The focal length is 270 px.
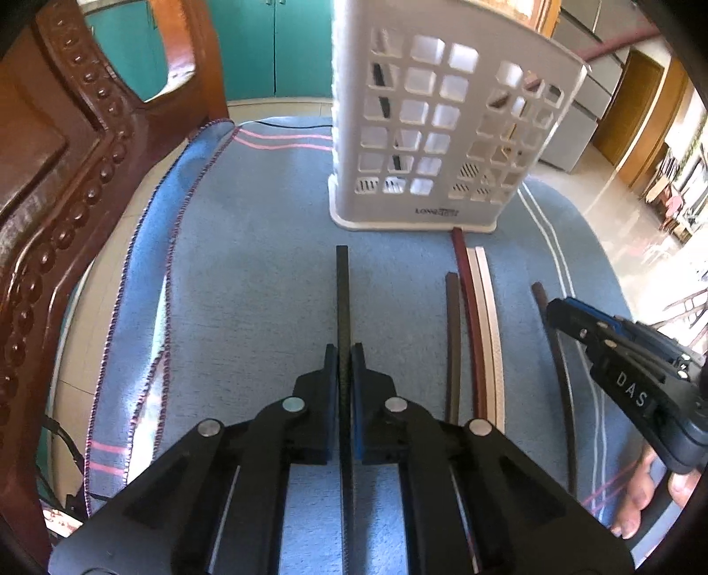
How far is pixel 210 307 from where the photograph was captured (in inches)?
5.47

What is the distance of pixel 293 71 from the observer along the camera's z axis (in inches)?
40.78

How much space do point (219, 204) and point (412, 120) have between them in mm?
136

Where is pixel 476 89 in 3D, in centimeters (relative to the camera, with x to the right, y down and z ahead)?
(6.6, -9.6, 9.5)

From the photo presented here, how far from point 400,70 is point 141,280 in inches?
7.11

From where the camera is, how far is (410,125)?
0.388 feet

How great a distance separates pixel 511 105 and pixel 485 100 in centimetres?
1.7

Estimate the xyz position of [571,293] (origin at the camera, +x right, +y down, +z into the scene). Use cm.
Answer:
(19.1, 0.7, 16.6)

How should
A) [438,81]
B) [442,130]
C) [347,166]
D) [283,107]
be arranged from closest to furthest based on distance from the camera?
[438,81], [442,130], [347,166], [283,107]

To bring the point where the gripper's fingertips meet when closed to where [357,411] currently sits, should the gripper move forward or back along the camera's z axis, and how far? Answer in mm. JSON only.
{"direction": "back", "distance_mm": 49}

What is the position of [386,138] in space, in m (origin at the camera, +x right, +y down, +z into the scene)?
(0.023, -0.077, 0.126)

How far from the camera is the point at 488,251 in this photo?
183 mm

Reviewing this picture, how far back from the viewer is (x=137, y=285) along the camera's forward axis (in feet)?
0.434

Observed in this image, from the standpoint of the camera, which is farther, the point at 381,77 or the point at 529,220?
the point at 529,220

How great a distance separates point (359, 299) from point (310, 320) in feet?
0.102

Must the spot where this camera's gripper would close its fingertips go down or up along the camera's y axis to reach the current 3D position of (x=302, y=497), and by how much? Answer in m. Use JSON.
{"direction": "down", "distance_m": 0.065}

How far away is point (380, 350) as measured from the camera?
14.2 cm

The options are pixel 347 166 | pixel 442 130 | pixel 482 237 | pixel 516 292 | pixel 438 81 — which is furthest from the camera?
pixel 482 237

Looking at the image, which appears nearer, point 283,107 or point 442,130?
point 442,130

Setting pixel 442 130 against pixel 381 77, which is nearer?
pixel 381 77

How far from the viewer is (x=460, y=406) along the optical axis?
0.126 metres

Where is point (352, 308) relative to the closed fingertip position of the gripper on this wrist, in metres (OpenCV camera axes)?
(0.006, -0.021, 0.023)

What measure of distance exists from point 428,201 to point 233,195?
138 millimetres

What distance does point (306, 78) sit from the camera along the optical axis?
1078 mm

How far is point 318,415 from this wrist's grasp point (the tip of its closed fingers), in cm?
5.4

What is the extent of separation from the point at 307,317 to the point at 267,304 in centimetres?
2.4

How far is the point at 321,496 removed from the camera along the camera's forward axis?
99 mm
